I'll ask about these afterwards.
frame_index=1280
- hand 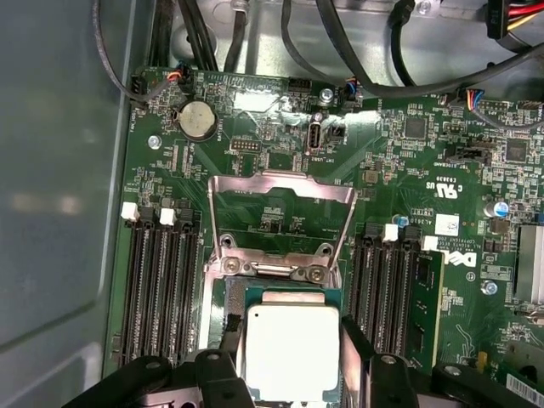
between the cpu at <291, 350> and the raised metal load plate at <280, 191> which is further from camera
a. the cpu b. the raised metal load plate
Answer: b.
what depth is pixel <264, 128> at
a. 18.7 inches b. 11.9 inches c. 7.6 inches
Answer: c.
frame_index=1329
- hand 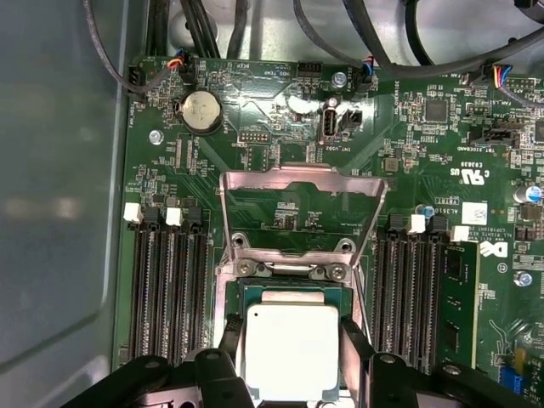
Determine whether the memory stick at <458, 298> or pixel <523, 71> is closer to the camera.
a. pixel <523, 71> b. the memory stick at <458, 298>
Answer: b.
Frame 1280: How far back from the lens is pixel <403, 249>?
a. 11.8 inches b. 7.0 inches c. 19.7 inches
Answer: b.
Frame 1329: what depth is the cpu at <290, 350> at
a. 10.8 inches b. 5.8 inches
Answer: b.
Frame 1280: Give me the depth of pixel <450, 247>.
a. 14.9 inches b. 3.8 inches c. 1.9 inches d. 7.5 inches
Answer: d.
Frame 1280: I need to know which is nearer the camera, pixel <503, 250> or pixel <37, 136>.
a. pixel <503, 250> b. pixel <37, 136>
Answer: b.
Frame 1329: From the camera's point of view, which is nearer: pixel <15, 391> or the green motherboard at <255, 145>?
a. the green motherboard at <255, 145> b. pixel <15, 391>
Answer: b.
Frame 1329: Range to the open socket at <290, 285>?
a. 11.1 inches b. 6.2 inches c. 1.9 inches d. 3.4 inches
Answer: b.
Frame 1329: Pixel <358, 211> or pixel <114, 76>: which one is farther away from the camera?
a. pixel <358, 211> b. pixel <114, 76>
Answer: a.
